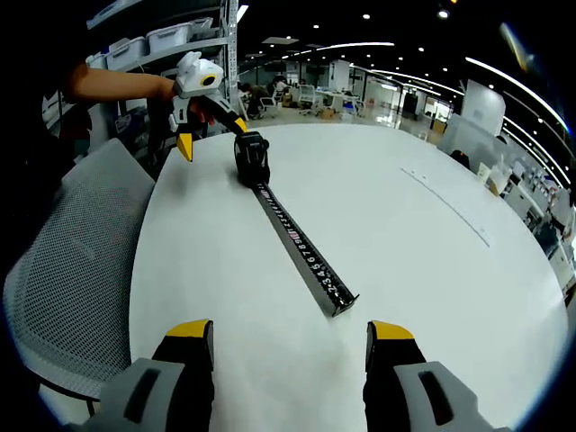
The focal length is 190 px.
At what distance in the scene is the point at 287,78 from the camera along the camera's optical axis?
13.890 ft

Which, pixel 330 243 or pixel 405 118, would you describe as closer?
pixel 330 243

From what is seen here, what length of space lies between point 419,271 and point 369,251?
75mm

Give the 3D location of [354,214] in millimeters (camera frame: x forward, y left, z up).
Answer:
(270, -93, 22)

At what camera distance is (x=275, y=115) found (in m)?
3.783

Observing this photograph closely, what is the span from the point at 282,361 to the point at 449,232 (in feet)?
1.074

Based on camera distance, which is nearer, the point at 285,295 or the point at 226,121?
the point at 285,295

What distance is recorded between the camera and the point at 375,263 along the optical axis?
208 millimetres

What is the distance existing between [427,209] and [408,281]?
0.185 meters

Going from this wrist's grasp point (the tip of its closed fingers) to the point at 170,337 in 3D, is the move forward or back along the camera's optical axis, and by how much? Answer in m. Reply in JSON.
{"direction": "back", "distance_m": 0.053}

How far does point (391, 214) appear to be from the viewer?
27.4cm

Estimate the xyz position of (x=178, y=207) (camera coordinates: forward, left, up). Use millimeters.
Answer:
(277, 186, 37)

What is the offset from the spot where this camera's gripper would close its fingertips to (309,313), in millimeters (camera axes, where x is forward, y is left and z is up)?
(41, -13, -17)

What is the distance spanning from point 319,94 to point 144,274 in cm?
504.1

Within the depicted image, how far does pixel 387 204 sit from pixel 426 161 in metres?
0.390

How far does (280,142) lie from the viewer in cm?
48.2

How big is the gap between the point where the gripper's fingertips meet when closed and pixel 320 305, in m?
0.054

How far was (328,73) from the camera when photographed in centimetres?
407.3

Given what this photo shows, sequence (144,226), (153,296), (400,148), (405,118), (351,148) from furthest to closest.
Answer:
1. (405,118)
2. (400,148)
3. (351,148)
4. (144,226)
5. (153,296)

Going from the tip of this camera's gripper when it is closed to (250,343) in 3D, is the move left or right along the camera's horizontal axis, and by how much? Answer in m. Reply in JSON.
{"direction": "left", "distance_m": 0.039}

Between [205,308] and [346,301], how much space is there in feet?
0.441

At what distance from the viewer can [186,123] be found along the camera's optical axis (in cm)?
24.7

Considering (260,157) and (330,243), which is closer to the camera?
(330,243)

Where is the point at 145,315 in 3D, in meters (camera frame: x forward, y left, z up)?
(0.145, 0.156, -0.092)

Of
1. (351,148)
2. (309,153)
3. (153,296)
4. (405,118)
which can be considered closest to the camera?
(153,296)

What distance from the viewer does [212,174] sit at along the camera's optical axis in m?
0.355

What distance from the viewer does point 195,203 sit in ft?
0.930
